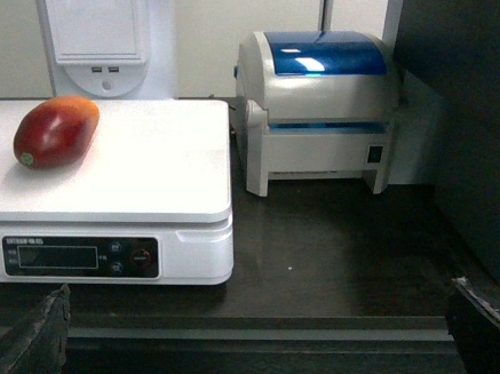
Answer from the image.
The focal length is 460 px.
### One statement says the dark red mango is right of the image centre; another says it is left. Which should be accepted, the second or the first?
[A] the first [B] the second
[B] the second

### In a top-bottom mirrored copy of this photo, which side shows the dark red mango, left or right?
[A] left [B] right
[A] left

### If I add a logo on one half, which half keeps it off the white terminal stand at pixel (101, 7), right or left?
[A] left [B] right
[B] right

### With pixel x increasing to the right, is the image centre's x minus the white terminal stand at pixel (101, 7)'s x-coordinate positive or negative?
[A] negative [B] positive
[B] positive

